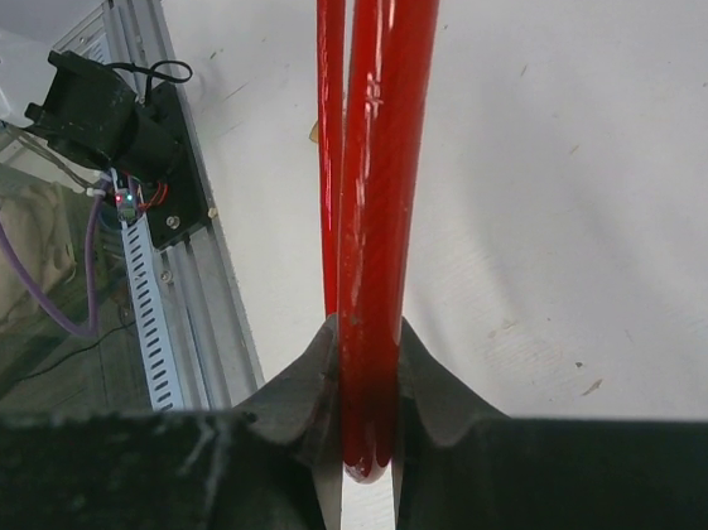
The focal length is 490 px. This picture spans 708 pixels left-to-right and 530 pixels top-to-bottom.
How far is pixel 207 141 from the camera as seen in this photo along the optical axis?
523mm

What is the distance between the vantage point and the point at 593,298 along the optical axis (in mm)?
323

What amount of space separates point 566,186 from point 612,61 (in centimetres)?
10.3

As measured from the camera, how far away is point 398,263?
0.284 ft

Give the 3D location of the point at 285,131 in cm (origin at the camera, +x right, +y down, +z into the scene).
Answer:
(-6.5, -12.8, 47.8)

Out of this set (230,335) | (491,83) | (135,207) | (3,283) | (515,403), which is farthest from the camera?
(3,283)

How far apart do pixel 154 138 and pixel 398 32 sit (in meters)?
0.48

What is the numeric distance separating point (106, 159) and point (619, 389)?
0.46 meters

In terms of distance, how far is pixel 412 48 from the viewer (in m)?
0.07

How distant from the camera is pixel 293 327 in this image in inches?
16.57

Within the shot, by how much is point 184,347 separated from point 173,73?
1.056 ft

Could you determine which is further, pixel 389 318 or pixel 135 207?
pixel 135 207

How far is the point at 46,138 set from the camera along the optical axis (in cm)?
42.5

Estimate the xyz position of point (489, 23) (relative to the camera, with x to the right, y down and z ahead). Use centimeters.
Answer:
(11.4, -20.4, 40.9)

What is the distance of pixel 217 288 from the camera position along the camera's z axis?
0.47 m

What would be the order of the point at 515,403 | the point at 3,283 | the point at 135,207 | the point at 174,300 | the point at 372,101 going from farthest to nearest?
the point at 3,283 > the point at 135,207 > the point at 174,300 > the point at 515,403 > the point at 372,101

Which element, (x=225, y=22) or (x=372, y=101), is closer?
(x=372, y=101)

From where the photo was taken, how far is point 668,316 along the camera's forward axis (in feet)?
0.99

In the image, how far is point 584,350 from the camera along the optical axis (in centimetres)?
31.8

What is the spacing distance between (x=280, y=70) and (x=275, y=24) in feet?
0.20

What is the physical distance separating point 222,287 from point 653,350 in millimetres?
356

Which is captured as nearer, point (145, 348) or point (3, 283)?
point (145, 348)

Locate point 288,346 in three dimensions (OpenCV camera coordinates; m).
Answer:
(-0.055, 0.069, 0.419)
